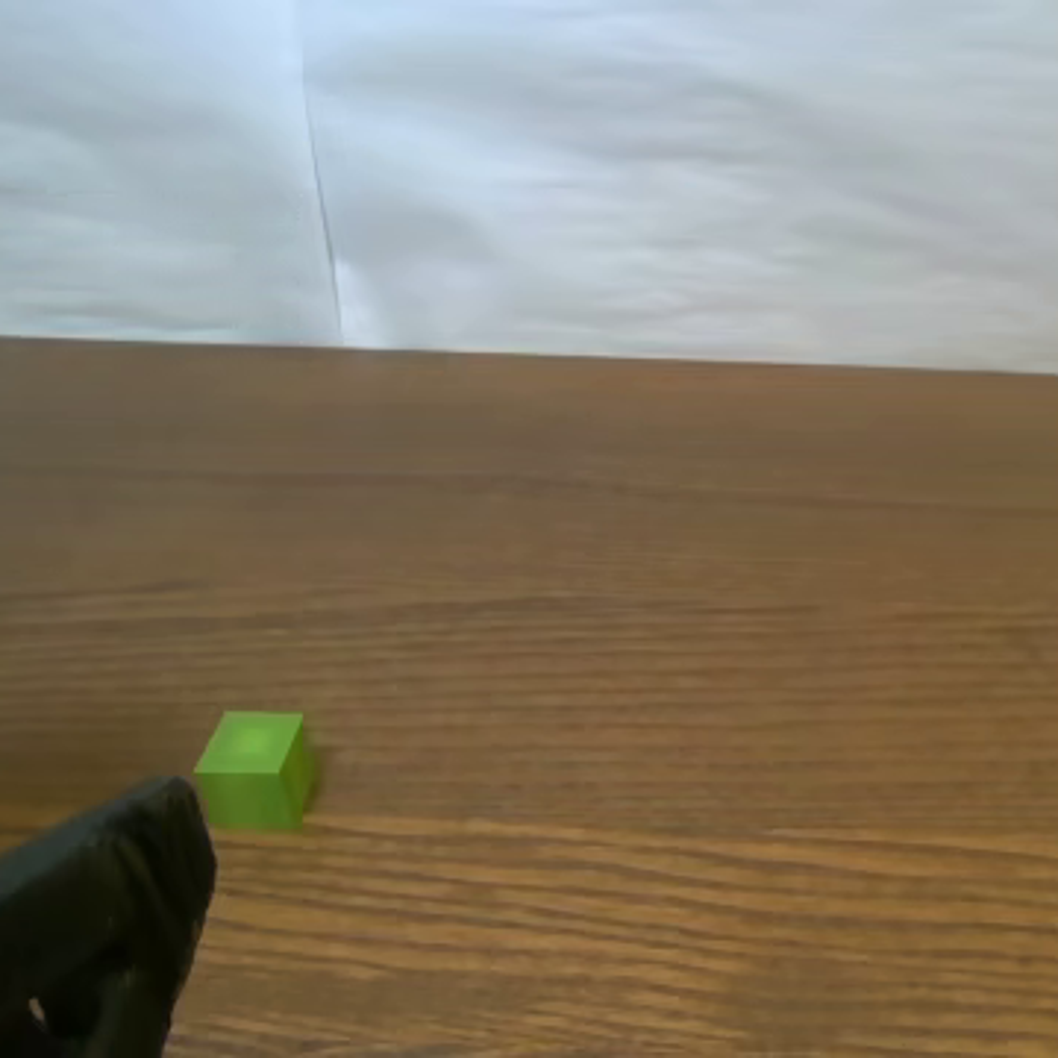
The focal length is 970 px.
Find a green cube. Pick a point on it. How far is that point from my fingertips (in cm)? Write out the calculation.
Where the fingertips would meet: at (677, 834), depth ≈ 9.9 cm
Green cube: at (257, 759), depth ≈ 29.9 cm
Ahead = object depth - fingertip depth = 29.9 - 9.9 = 20.0 cm
Right of the fingertips ≈ -13.0 cm
Down from the fingertips ≈ 3.8 cm
Total distance = √(ahead² + right² + down²) = √(20.0² + (-13.0)² + 3.8²) = 24.2 cm
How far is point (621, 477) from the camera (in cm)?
50.3
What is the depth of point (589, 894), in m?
0.289
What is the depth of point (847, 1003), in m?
0.262
